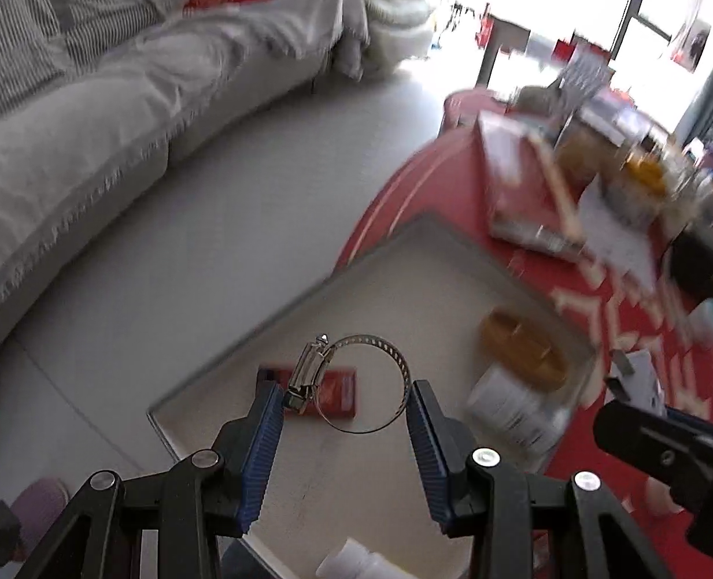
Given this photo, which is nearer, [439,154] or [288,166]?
[439,154]

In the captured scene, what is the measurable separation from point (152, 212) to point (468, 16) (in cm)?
328.0

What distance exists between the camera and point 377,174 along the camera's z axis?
3.817ft

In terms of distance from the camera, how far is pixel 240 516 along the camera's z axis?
2.46 inches

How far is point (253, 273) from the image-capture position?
85.3 cm

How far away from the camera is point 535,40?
599 mm

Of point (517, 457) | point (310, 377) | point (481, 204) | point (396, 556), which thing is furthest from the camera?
point (481, 204)

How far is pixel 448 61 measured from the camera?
7.234 feet

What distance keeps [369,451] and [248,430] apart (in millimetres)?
154

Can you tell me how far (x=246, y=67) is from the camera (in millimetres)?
841

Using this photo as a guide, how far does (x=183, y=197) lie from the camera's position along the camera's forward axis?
97.7 cm

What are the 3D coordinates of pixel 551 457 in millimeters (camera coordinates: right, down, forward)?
(135, 114, 197)

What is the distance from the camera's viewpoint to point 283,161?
3.740 ft

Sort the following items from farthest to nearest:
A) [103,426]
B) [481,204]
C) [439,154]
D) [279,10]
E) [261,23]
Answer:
[279,10] > [261,23] > [103,426] > [439,154] > [481,204]

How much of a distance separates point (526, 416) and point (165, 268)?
87.2 cm

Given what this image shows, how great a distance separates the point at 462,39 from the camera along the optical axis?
8.661 ft

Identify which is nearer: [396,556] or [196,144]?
[396,556]

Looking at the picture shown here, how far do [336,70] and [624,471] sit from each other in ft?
5.696

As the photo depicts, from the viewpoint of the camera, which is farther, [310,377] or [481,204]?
[481,204]

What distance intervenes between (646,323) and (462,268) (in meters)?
0.263

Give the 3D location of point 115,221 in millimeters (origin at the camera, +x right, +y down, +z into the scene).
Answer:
(-732, -217, 890)

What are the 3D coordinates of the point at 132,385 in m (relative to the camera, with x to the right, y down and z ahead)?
(-0.481, 0.203, 0.634)

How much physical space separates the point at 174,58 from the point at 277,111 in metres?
0.731
